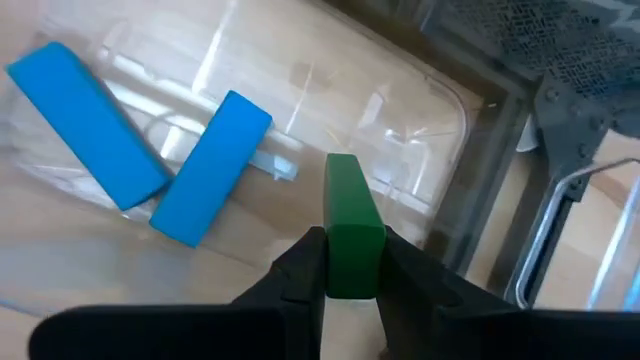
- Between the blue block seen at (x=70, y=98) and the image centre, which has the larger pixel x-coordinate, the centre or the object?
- the centre
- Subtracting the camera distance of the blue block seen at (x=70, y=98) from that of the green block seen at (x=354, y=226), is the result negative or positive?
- negative
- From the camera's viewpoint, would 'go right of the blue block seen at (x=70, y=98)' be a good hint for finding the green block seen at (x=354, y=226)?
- yes
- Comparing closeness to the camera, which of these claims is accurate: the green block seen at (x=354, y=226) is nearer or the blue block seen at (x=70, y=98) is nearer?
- the green block is nearer
